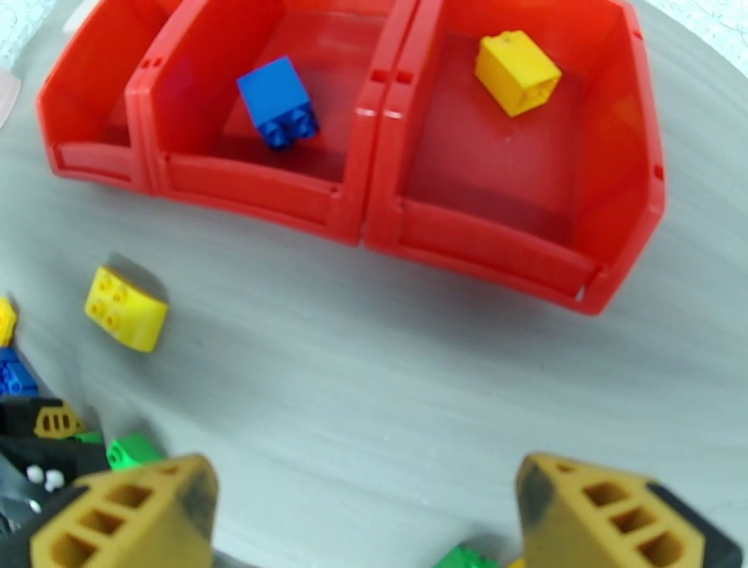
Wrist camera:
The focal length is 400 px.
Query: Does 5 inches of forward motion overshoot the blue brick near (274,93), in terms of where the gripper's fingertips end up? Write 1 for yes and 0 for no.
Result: 0
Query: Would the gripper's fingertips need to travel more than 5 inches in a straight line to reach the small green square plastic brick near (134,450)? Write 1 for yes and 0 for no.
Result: 1
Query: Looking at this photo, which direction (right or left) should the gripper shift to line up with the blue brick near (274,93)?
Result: left
